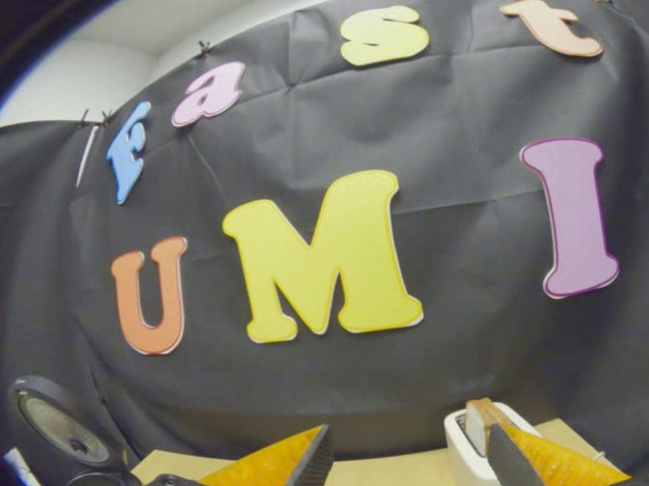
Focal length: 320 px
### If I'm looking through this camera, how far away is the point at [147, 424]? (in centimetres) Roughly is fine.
78

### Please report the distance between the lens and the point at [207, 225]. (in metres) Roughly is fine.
0.70

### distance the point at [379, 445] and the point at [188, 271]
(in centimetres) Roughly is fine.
62

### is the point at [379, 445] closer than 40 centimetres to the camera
Nope

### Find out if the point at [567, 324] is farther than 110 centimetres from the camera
Nope

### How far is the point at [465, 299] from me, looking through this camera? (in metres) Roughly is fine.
0.49

